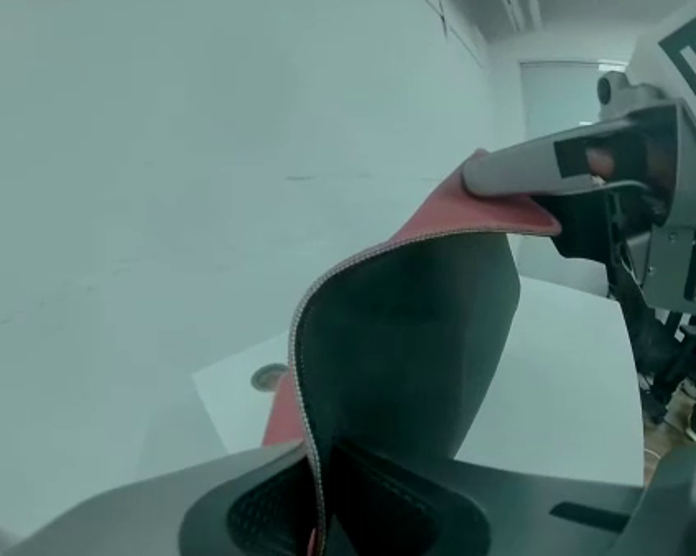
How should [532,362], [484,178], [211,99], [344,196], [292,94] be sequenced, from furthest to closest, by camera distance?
[344,196] > [292,94] > [211,99] > [532,362] > [484,178]

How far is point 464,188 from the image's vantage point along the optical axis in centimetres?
16.7

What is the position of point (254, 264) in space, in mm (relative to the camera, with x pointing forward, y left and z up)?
(562, 220, 37)

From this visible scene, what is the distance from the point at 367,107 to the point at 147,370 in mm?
959

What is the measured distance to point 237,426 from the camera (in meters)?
0.246

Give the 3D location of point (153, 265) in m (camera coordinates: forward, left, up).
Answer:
(0.393, 0.366, 0.036)

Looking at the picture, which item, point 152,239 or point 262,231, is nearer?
point 152,239

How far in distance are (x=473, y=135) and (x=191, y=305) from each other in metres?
1.817

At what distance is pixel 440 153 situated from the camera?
115.6 cm

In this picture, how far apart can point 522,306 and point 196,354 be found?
76.5cm

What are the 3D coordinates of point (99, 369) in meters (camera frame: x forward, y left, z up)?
(0.317, 0.476, -0.159)

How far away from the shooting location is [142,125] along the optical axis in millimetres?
335

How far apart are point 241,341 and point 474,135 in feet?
5.997

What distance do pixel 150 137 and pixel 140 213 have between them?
0.144 m

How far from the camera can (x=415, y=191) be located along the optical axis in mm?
1033

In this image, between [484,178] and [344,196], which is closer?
[484,178]

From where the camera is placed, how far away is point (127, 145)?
32.4 centimetres

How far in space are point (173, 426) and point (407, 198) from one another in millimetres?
1068

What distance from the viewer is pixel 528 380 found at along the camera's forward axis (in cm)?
31.0

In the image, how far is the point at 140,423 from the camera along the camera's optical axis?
37.5cm

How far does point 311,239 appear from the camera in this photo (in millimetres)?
682

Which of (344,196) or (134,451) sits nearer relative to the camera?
(134,451)

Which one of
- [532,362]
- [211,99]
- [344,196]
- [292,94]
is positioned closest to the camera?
[532,362]
